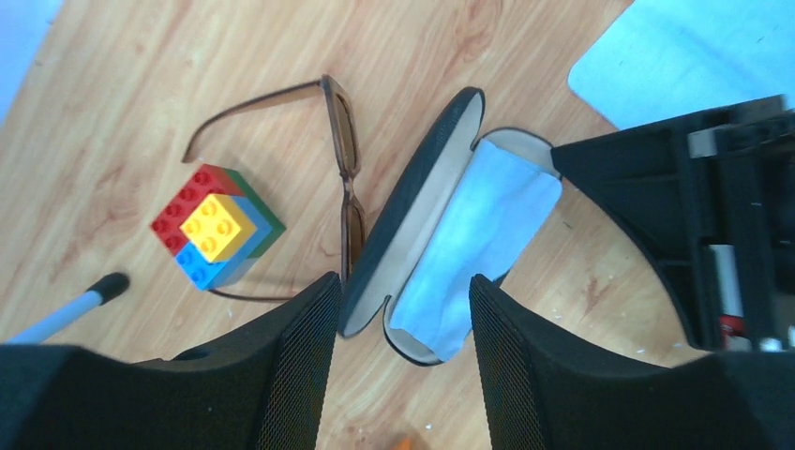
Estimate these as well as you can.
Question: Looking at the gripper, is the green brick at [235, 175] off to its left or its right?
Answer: The green brick at [235, 175] is positioned to the gripper's left.

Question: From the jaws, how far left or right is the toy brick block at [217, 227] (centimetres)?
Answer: Measured sideways from the fingers, the position of the toy brick block at [217, 227] is 11.8 centimetres to the left.

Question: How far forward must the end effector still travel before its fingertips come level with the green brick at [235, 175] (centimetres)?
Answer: The forward offset of the green brick at [235, 175] from the gripper's fingertips along the gripper's axis is 14.5 centimetres.

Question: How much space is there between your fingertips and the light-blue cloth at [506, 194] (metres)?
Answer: The Euclidean distance from the gripper fingertips to the light-blue cloth at [506, 194] is 0.120 metres.

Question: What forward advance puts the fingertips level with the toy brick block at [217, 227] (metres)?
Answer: Only counting the approach direction, the toy brick block at [217, 227] is forward of the fingertip plane by 0.078 metres.

